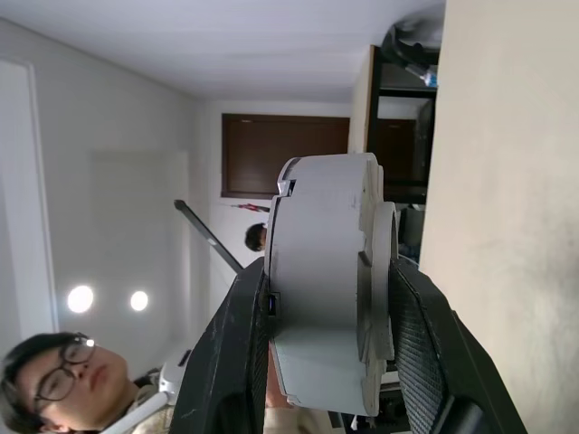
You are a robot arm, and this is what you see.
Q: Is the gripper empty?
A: No, it's holding something.
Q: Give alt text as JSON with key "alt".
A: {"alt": "A gripper holding a pale plastic object in a white-walled room"}
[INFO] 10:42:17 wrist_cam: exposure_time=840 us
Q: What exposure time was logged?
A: 840 us
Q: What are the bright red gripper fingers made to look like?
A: The gripper fingers are black, not red.
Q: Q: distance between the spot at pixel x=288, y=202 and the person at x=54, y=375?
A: Approx. 73.5 cm
